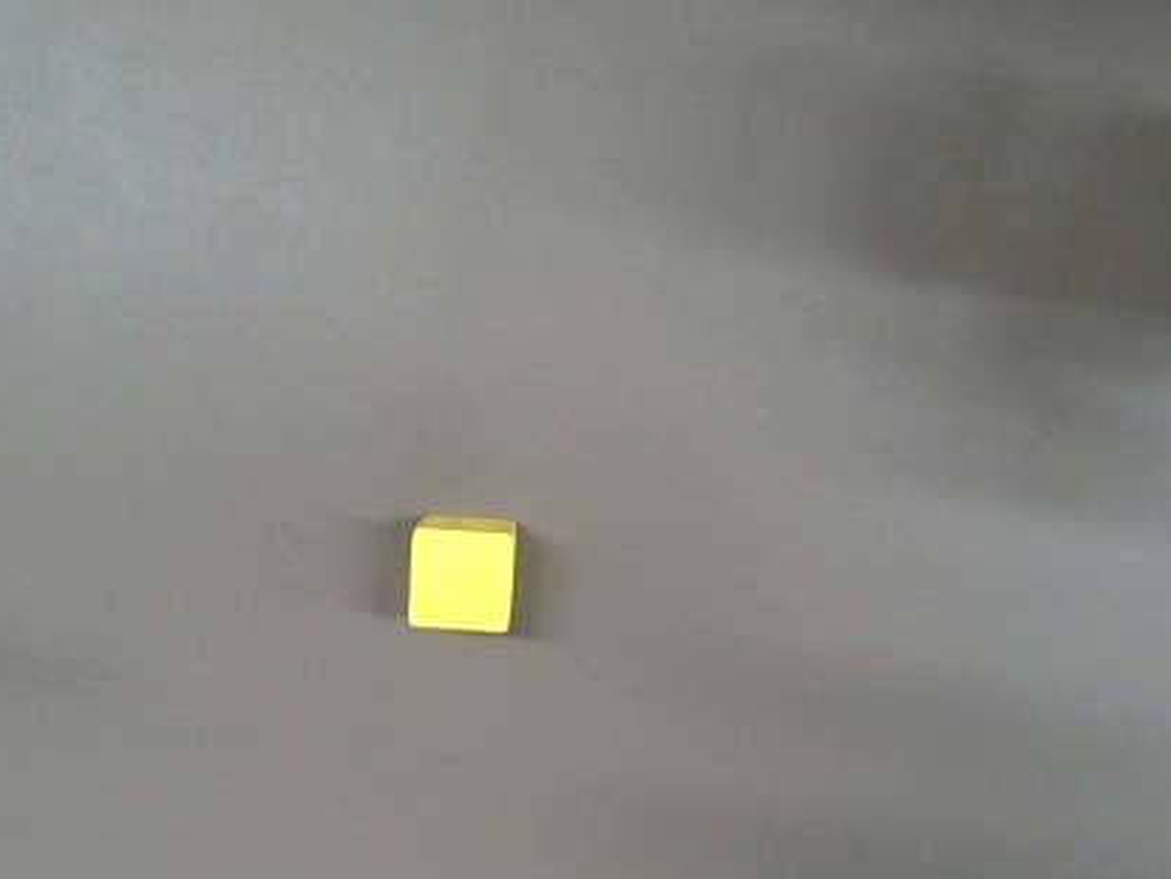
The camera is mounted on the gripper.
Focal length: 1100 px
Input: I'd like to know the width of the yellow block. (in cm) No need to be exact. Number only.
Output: 5
